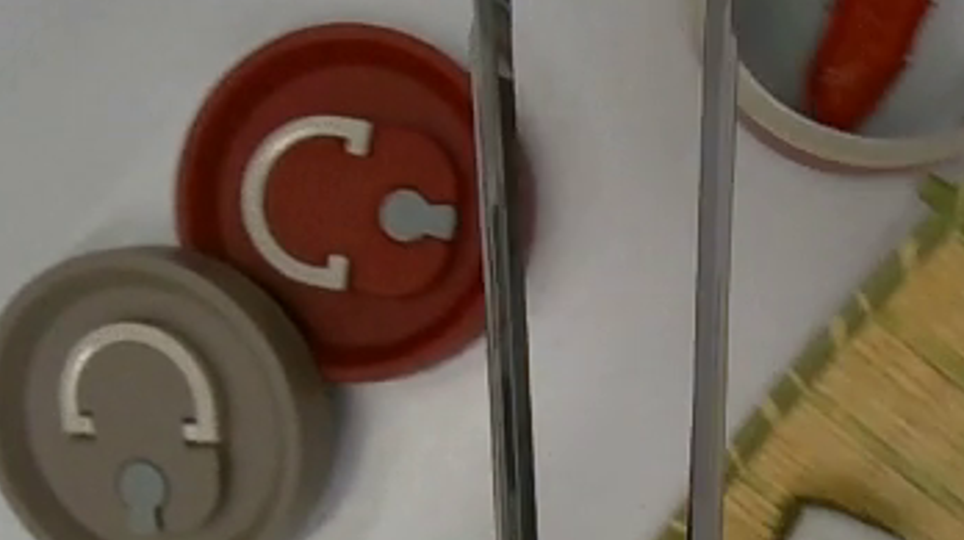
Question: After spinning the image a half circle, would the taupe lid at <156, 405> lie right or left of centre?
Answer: right

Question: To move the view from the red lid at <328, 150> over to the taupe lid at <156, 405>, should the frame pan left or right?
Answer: left

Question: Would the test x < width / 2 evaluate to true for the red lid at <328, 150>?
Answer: yes

